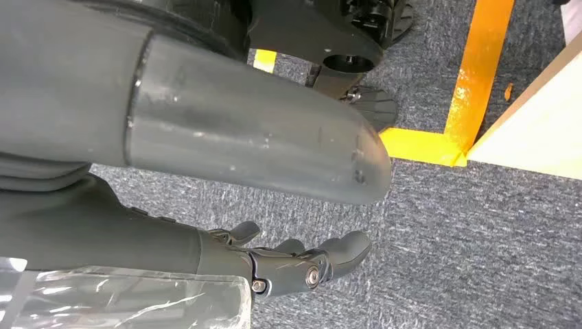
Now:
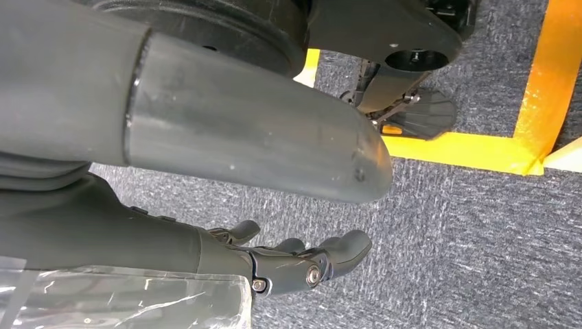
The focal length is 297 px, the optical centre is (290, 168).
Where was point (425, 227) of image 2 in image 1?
[370, 214]
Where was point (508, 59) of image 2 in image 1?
[441, 65]
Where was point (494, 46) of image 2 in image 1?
[430, 52]
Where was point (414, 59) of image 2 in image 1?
[349, 62]
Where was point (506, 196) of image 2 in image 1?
[437, 185]
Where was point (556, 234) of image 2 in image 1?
[475, 216]
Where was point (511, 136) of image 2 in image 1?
[442, 132]
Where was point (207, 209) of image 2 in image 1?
[165, 201]
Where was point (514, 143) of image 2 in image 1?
[444, 138]
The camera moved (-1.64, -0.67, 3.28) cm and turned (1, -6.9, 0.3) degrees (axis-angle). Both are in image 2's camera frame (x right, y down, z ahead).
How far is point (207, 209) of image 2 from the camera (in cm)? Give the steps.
Same point in image 1: (165, 201)
Lens distortion: small
Corrected for the turn = (165, 201) rotated by (-1, 6.9, -0.3) degrees = (205, 205)
Shift in y = 205 − 209 = -4 px, too small to triangulate
Depth ≈ 86.4 cm
